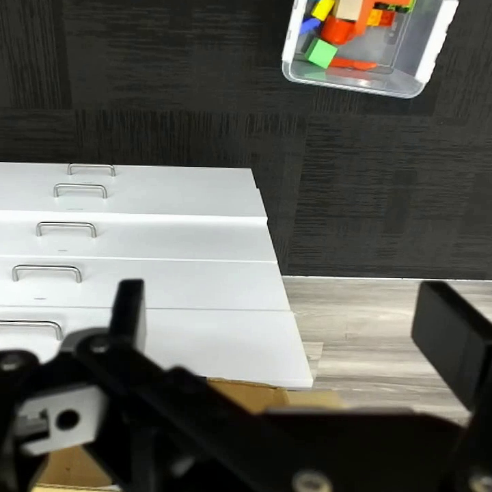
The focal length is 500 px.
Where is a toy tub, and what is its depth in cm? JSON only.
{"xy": [383, 75], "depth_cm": 120.6}
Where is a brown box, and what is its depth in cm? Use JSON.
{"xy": [250, 392], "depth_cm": 49.7}
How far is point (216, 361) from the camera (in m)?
0.66
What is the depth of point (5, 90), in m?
1.27
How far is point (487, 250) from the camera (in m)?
1.51
